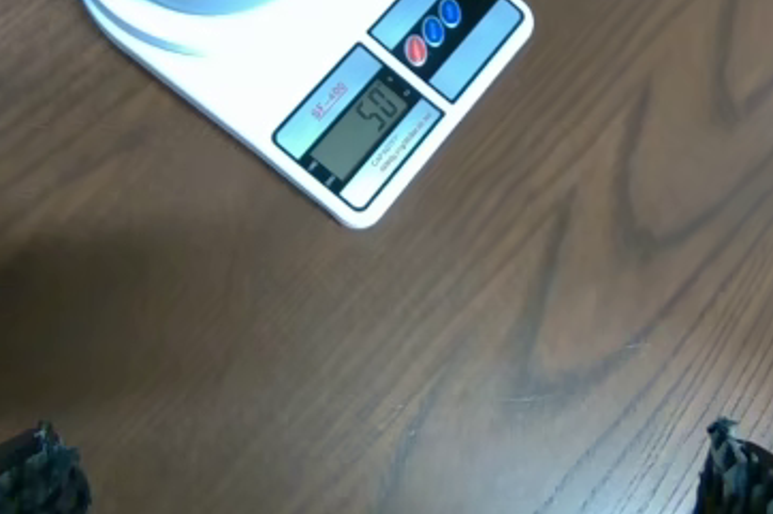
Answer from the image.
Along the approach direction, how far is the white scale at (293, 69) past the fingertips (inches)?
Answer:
About 10.2 inches, forward only.
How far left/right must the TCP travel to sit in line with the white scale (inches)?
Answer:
Best guess: 1.9 inches to the left.
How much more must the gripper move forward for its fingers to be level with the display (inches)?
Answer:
That'd be 10.0 inches.
